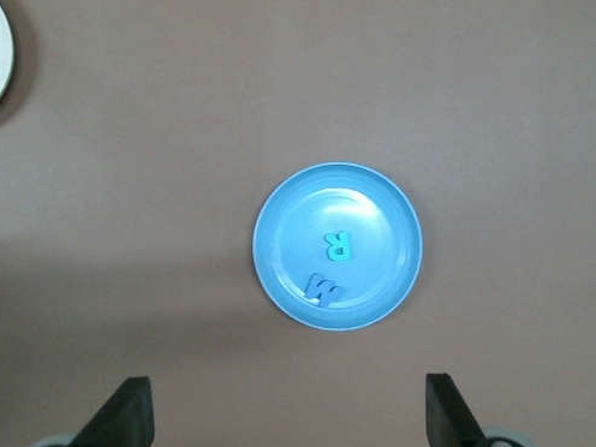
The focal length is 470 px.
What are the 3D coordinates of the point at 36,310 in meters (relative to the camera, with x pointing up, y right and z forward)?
(-0.108, -0.324, 0.593)

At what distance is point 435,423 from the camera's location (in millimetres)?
136

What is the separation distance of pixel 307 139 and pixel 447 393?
1.509 ft

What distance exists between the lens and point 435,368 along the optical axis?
0.569 metres

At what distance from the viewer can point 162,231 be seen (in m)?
0.579

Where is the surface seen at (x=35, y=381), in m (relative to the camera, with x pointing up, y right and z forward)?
(-0.197, -0.327, 0.597)

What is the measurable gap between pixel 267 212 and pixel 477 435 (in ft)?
1.477

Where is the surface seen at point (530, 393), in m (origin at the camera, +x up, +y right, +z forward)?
(-0.211, 0.288, 0.564)

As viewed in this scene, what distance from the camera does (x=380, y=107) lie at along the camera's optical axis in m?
0.558

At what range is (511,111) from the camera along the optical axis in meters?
0.549

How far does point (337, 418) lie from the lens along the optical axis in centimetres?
57.9

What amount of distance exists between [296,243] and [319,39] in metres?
0.250

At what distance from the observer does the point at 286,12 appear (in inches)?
21.99

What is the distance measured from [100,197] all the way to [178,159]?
10.8cm

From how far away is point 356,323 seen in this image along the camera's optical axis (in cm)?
55.1

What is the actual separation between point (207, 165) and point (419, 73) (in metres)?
0.282

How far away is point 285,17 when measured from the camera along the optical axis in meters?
0.559

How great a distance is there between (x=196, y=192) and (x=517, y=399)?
471mm
